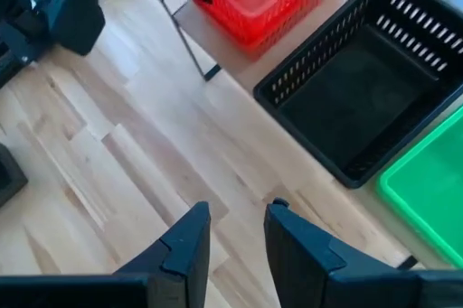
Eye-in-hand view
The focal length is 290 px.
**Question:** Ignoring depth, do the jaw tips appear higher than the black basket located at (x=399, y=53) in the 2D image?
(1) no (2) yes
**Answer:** (1) no

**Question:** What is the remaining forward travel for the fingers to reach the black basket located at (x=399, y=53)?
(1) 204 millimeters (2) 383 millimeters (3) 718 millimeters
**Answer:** (1) 204 millimeters

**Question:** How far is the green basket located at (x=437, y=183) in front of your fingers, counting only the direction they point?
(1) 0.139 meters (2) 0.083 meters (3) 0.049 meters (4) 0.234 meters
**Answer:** (1) 0.139 meters

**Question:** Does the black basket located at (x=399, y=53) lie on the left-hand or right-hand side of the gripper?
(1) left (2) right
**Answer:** (2) right

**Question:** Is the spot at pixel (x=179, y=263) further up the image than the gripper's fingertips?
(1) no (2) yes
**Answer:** (1) no

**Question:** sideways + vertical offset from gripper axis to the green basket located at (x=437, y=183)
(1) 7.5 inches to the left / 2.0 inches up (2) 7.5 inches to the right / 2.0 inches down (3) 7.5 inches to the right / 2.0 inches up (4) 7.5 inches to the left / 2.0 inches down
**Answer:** (2) 7.5 inches to the right / 2.0 inches down

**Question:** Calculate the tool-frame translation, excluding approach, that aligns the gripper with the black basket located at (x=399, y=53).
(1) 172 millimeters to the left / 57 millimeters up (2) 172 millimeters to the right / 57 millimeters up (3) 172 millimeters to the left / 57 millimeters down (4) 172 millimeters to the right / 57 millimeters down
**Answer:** (2) 172 millimeters to the right / 57 millimeters up

